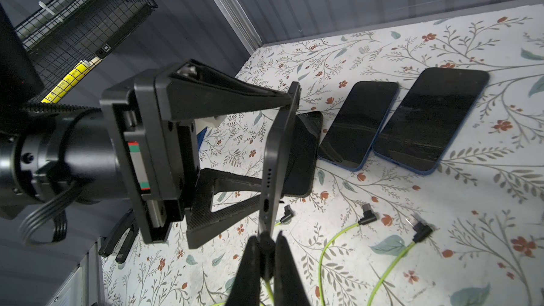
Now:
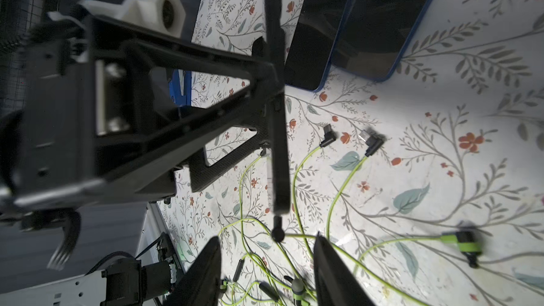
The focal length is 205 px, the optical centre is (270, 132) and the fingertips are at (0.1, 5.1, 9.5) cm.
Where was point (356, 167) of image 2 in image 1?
[402, 253]
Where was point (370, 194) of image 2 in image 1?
[421, 287]
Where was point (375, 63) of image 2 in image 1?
[417, 158]
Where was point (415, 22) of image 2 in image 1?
[452, 136]
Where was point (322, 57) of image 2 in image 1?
[362, 143]
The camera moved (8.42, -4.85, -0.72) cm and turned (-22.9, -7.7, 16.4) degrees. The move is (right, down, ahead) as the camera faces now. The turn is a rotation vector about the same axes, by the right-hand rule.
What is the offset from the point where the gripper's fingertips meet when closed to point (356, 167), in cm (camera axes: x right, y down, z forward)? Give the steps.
In image 1: (402, 253)
Lens distortion: small
With the camera's turn undone = (402, 253) rotated by (22.9, 7.7, -16.4) degrees = (445, 124)
Disparity in x = 445 - 356 = 89 px
Pixels from centre = 445 - 270 = 175 px
Depth = (focal length × move right - pixels from centre × move ahead) / disparity = (205 × 8.42 - 175 × (-0.72)) / 89 = (1726.1 - (-126)) / 89 = 1852.1 / 89 = 20.8 cm
Right of the camera ≈ 8.9 cm
Down from the camera ≈ 3.3 cm
Offset = (right, down, depth) - fingertips = (8.9, 3.3, 20.8) - (0.1, 5.1, 9.5) = (8.8, -1.8, 11.3) cm
Between the fingers? no
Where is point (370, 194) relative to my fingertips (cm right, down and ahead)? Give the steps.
In image 1: (421, 287)
Lens distortion: small
With the camera's turn undone = (421, 287) rotated by (22.9, 7.7, -16.4) degrees = (465, 148)
Disparity in x = 465 - 370 = 95 px
Pixels from centre = 465 - 270 = 195 px
Depth = (focal length × move right - pixels from centre × move ahead) / disparity = (205 × 8.42 - 195 × (-0.72)) / 95 = (1726.1 - (-140.4)) / 95 = 1866.5 / 95 = 19.6 cm
Right of the camera ≈ 9.7 cm
Down from the camera ≈ 5.5 cm
Offset = (right, down, depth) - fingertips = (9.7, 5.5, 19.6) - (0.1, 5.1, 9.5) = (9.6, 0.4, 10.1) cm
Between the fingers? no
